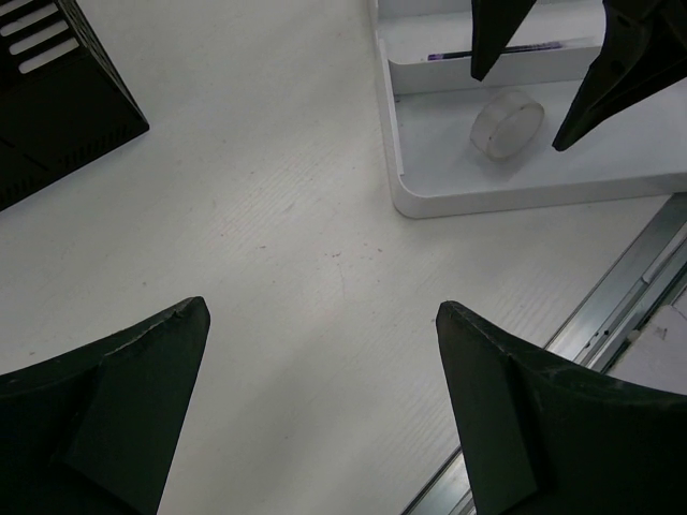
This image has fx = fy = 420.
Prompt: Please tell me the depth of the surface at column 360, row 58 as seen from the camera.
Response: 36.6 centimeters

Prompt: Tell me the distance from the viewpoint to the surface at column 385, row 270.
Response: 31.8 centimeters

Prompt: how far is the surface at column 209, row 416 from the surface at column 360, row 58 in real life
Response: 31.5 centimeters

Prompt: Does the surface at column 209, row 416 fall at a range of less than 70 centimeters from the camera? (Y/N)
Response: Y

Prompt: What is the Euclidean distance between the surface at column 373, row 394 and the surface at column 644, row 256?
Response: 23.0 centimeters

Prompt: Please report the distance between the lens and the surface at column 373, row 394.
Response: 29.6 centimeters

Prompt: Quick one: depth of the surface at column 355, row 249?
Response: 32.3 centimeters

Prompt: Estimate the camera's range to the surface at column 251, row 397.
Response: 29.8 centimeters

